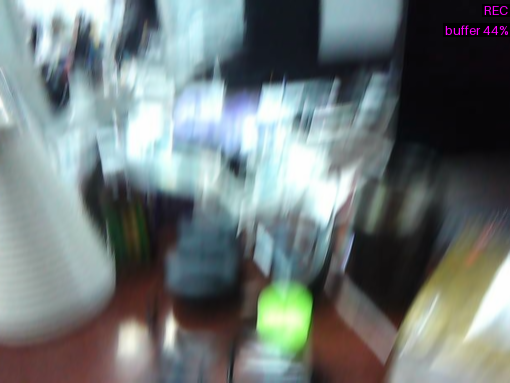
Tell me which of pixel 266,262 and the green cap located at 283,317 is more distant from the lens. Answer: Pixel 266,262.
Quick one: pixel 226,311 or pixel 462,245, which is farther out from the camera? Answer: Probably pixel 226,311.
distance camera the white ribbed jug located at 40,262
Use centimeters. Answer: About 45.4 centimetres.
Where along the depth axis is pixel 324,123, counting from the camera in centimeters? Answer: Roughly 102.5 centimetres.
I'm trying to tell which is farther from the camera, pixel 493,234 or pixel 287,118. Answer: The more distant is pixel 287,118.
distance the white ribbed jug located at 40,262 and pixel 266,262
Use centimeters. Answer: Around 28.0 centimetres.
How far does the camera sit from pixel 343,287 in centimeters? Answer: 48.9 centimetres from the camera.
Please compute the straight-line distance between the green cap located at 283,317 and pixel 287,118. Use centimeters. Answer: It comes to 65.4 centimetres.
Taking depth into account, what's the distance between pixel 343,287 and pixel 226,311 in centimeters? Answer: Close to 15.3 centimetres.
